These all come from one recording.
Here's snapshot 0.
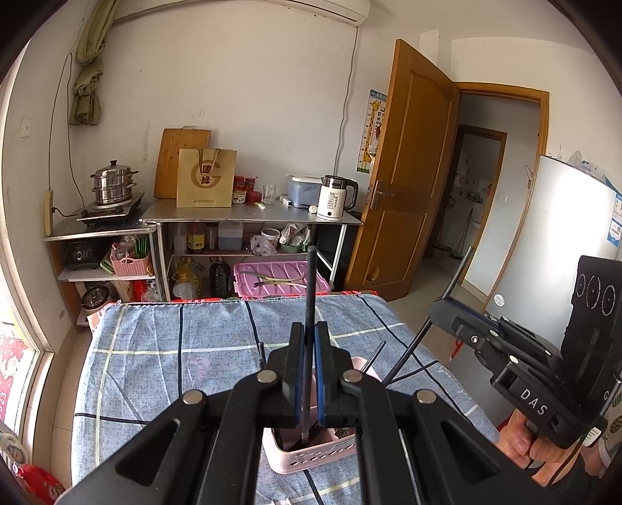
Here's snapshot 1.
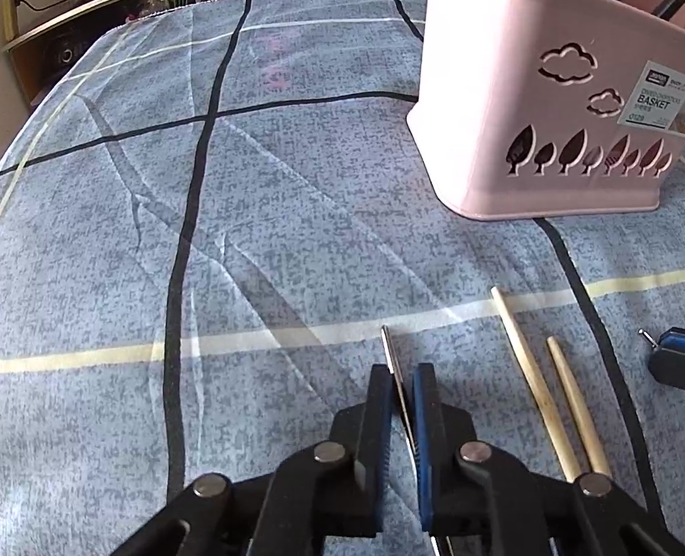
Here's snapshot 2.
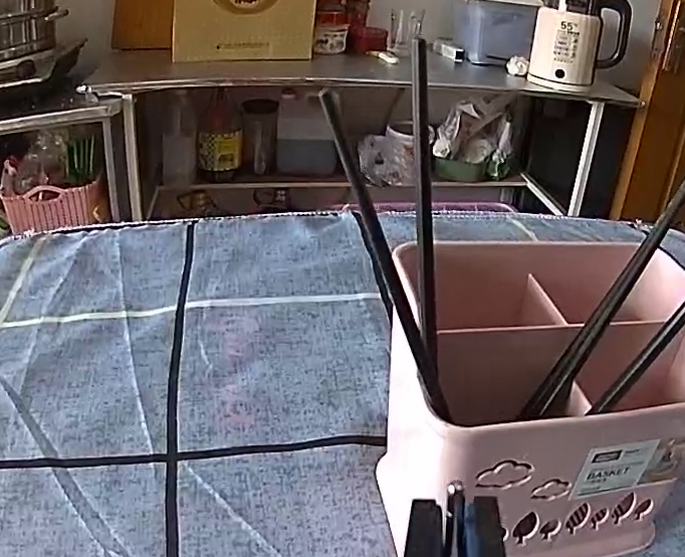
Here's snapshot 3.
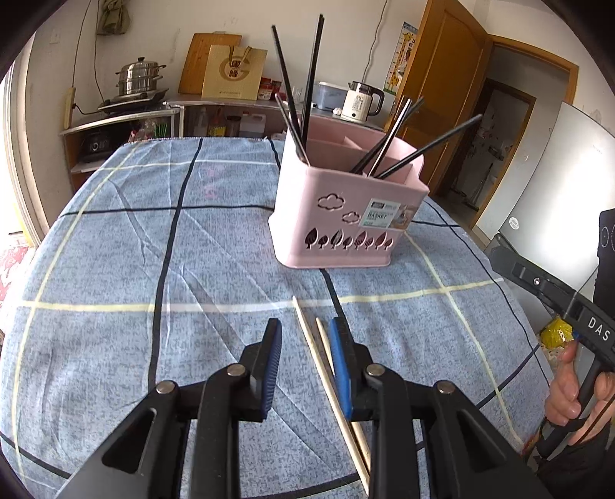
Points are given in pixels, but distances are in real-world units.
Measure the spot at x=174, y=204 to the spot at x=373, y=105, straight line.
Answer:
The distance is about 1.27 m.
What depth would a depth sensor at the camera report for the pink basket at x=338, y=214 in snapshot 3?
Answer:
Roughly 0.21 m.
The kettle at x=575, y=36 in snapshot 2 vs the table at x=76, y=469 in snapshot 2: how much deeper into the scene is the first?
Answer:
My estimate is 0.84 m.
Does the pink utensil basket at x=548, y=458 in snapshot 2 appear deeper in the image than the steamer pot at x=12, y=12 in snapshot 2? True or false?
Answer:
false
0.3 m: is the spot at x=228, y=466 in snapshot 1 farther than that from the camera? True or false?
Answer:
false
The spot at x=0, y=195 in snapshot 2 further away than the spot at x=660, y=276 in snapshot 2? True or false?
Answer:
true
